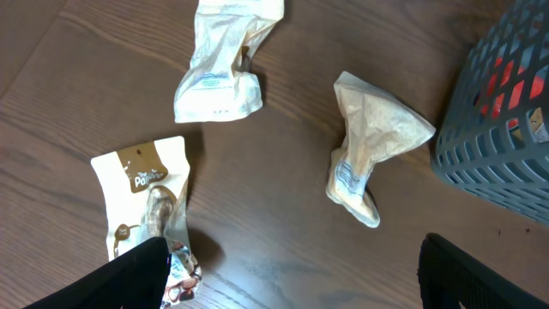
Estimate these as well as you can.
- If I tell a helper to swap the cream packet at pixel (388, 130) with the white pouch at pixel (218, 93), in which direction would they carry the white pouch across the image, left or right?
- right
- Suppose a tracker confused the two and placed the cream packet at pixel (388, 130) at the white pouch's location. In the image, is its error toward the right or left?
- left
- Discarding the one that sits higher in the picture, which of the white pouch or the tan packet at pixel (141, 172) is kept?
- the tan packet
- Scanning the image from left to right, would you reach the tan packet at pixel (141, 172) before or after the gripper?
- before
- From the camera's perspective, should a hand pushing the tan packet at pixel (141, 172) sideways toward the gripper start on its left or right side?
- left
